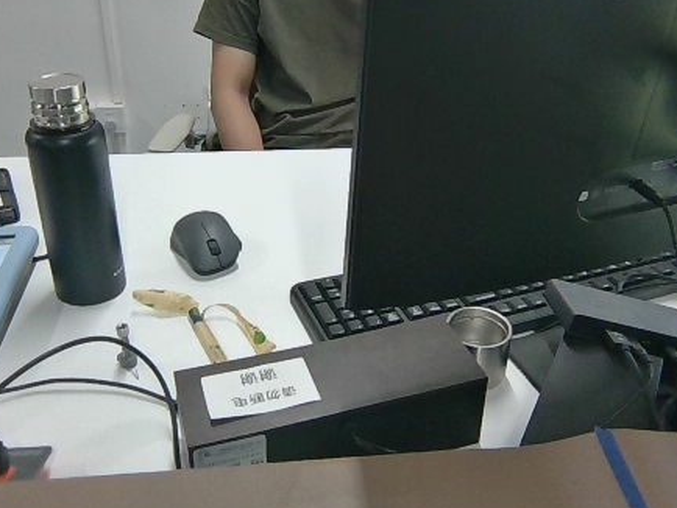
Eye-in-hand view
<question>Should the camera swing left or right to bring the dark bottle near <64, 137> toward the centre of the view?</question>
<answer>Left.</answer>
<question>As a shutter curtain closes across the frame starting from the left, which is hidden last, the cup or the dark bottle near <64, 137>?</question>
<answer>The cup.</answer>
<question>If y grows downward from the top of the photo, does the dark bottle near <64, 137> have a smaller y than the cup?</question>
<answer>Yes.</answer>
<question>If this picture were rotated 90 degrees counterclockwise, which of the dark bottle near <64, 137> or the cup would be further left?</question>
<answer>The dark bottle.</answer>
